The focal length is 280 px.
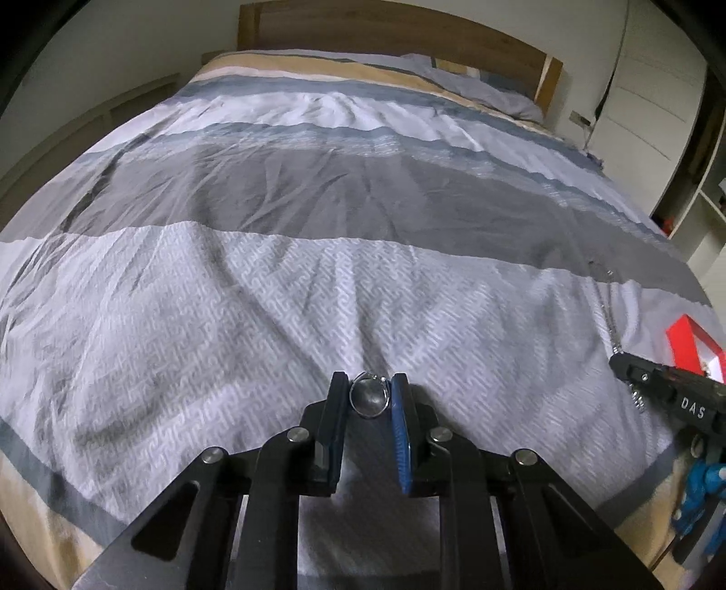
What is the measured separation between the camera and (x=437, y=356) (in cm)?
13.3

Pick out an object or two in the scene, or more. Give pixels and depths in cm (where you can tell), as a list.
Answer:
- small silver ring (368, 395)
- wooden headboard (408, 27)
- striped bedspread (272, 281): 14.8 cm

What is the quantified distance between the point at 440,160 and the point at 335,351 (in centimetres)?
27.9

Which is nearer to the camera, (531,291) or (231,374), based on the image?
(231,374)

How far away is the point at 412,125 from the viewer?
15.46 inches

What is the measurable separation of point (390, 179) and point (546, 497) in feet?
0.84

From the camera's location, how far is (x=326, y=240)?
17.4 centimetres

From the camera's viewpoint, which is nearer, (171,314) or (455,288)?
(171,314)

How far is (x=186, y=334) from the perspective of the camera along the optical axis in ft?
0.39

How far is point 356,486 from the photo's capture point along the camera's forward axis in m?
0.09

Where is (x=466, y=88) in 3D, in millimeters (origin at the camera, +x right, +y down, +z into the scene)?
(461, -1034, 946)

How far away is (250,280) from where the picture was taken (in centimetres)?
14.6

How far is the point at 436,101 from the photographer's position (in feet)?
2.16

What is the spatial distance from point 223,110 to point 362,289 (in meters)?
0.51

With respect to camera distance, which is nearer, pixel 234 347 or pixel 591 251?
pixel 234 347

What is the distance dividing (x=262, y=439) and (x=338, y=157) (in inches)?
10.38

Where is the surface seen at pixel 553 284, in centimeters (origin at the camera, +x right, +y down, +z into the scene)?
(14.5, -1.9, 18.3)

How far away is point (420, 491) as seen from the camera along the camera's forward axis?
0.212 feet
